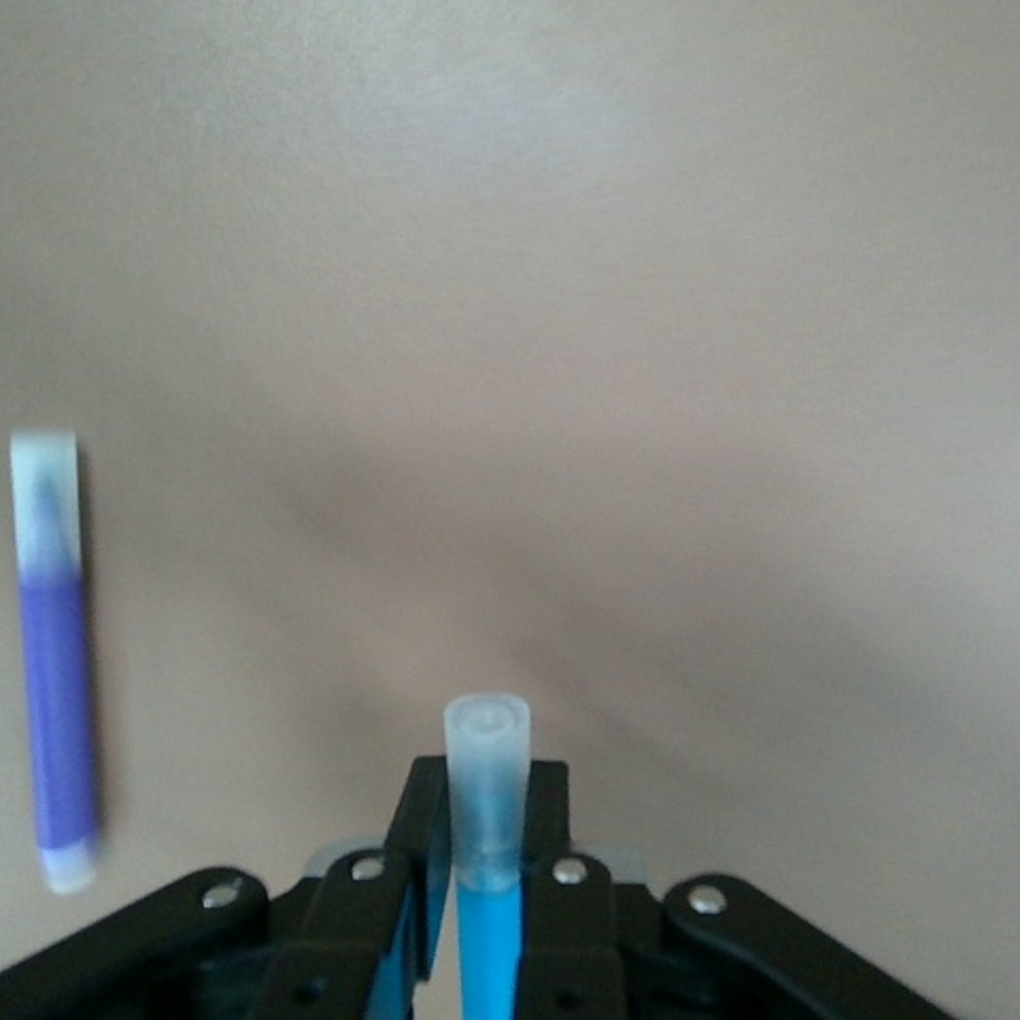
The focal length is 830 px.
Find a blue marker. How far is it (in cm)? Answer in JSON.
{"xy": [45, 489], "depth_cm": 21.4}
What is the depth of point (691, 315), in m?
0.20
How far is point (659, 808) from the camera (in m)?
0.23
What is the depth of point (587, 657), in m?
0.23
